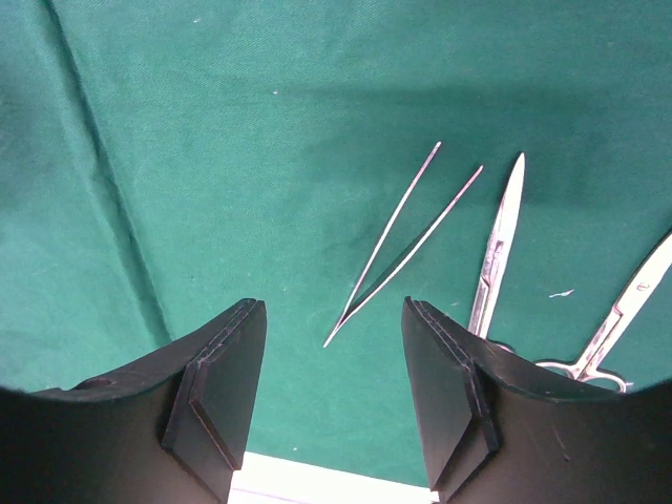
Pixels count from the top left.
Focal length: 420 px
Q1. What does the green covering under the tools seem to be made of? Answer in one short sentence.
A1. It seems to be made of woven fabric.

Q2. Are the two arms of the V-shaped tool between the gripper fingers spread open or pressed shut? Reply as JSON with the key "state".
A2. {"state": "open"}

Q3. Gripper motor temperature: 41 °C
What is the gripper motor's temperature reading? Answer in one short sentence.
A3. The gripper motor temperature reads 41 °C.

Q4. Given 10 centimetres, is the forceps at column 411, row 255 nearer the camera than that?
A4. no

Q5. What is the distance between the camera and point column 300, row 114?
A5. Its depth is about 17.5 centimetres.

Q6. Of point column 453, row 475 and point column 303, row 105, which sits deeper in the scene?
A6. I'd go with point column 303, row 105.

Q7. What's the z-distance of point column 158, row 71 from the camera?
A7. 17.7 centimetres or so.

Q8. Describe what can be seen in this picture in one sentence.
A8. A black two-fingered gripper is held over a green surface on which lie a pair of metal tweezers and two scissor-like metal tools.

